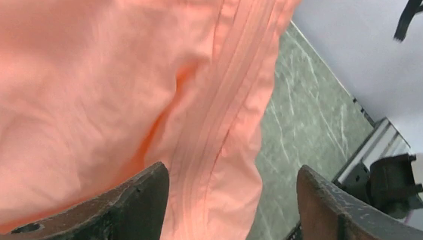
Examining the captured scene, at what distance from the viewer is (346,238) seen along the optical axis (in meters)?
0.07

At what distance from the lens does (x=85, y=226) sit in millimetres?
80

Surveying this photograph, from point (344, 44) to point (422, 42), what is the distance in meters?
0.17

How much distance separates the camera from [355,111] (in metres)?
0.70

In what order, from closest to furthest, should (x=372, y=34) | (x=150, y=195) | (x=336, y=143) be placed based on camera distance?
1. (x=150, y=195)
2. (x=336, y=143)
3. (x=372, y=34)

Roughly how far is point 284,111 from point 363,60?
0.897ft

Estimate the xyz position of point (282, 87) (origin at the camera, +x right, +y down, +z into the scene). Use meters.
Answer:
(0.138, -0.062, 0.627)

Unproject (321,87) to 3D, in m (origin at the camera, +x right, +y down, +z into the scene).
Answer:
(0.240, -0.069, 0.686)

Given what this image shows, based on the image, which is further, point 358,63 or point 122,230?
point 358,63

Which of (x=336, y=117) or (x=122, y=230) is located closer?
(x=122, y=230)

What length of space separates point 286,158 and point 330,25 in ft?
1.22

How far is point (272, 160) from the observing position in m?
0.54

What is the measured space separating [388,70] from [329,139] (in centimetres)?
23.1

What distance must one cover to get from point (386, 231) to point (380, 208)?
0.45 m

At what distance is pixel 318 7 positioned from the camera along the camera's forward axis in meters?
0.74

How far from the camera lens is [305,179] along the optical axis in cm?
12.7

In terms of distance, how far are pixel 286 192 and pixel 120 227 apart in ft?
1.50

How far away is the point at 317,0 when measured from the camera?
2.423 feet

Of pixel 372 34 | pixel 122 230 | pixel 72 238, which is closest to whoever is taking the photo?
pixel 72 238

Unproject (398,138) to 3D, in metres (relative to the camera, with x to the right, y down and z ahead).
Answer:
(0.441, 0.044, 0.725)

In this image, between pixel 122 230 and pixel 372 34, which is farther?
pixel 372 34

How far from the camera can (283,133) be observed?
0.57m

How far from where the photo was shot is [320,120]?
0.64 m
